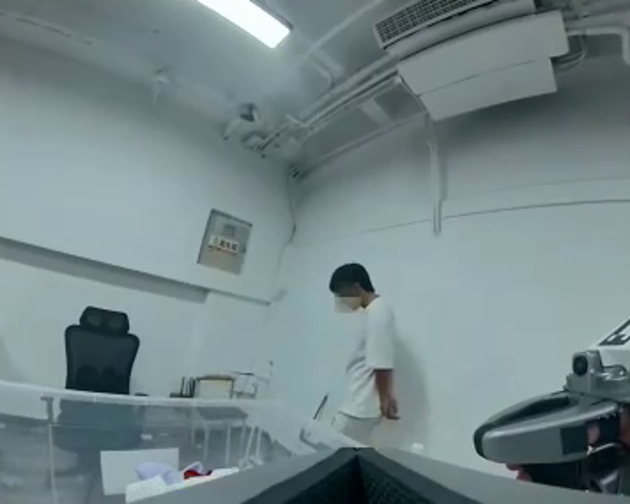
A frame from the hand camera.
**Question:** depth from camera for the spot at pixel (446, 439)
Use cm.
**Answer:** 113.9

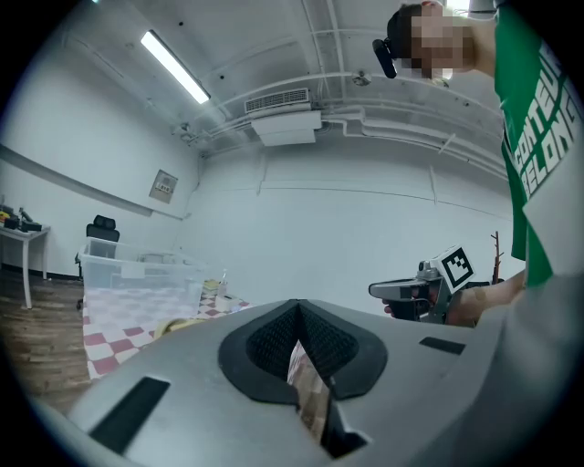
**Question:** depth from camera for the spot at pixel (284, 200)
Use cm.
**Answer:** 199.6

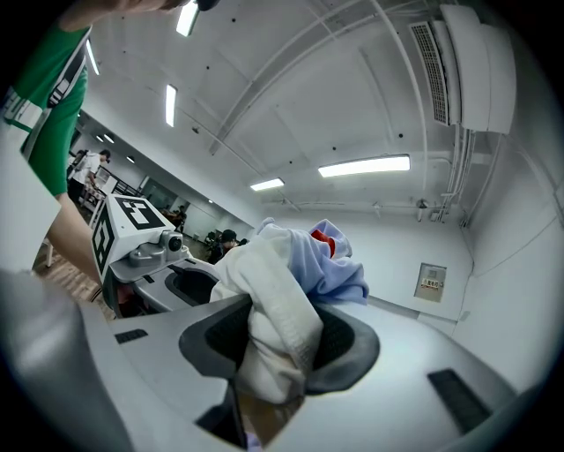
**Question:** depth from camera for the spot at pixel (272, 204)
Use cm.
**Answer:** 462.3

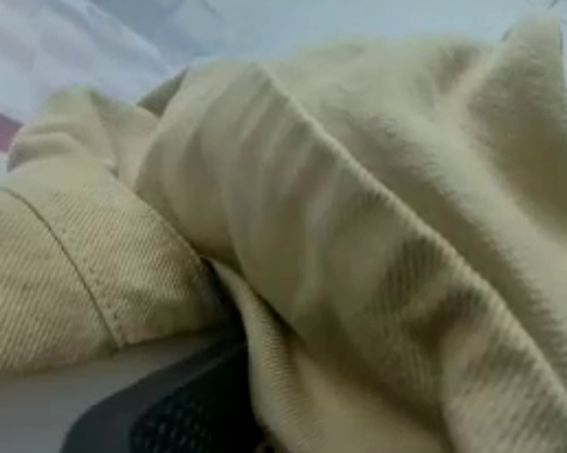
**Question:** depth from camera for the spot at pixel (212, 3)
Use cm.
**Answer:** 242.4

